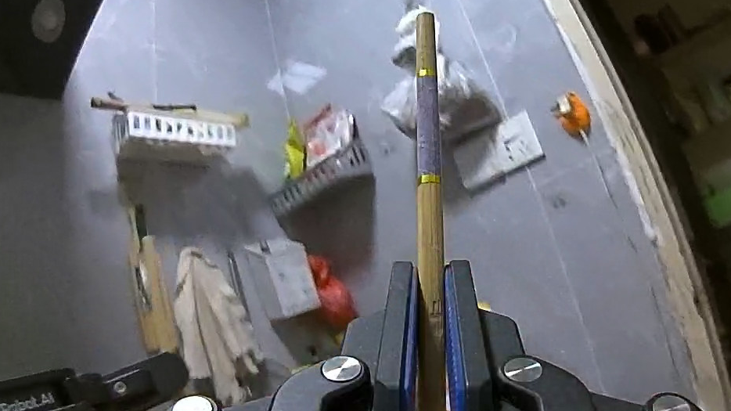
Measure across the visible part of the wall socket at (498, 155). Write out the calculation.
Actual size ≈ 9.1 cm
Endpoints: (486, 129), (507, 173)
Apparent size = sqrt((507 - 486)^2 + (173 - 129)^2) = 49 px
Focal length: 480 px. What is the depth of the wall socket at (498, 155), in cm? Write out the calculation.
Distance from the camera = focal length * actual size / apparent size = 480 * 9.1 / 49 = 89.1 cm
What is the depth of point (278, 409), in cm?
6.8
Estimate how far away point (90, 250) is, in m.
0.722
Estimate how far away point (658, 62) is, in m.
1.874
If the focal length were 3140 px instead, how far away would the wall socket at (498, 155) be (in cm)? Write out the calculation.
Distance from the camera = focal length * actual size / apparent size = 3140 * 9.1 / 49 = 583.1 cm
